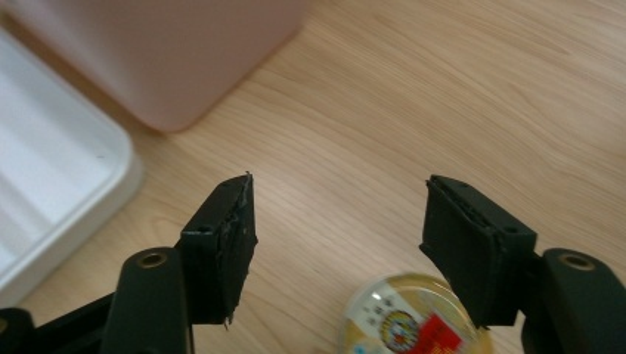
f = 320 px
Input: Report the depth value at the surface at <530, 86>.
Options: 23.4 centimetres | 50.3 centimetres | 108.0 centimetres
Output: 23.4 centimetres
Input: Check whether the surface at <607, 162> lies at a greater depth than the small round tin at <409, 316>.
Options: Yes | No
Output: Yes
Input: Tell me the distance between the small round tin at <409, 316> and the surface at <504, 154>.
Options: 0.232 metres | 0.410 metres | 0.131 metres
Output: 0.131 metres
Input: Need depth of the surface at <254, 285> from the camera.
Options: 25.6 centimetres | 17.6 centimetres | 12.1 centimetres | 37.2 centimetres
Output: 17.6 centimetres
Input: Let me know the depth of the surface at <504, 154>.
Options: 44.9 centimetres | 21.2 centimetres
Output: 21.2 centimetres
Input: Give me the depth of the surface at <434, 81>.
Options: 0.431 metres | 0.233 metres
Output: 0.233 metres
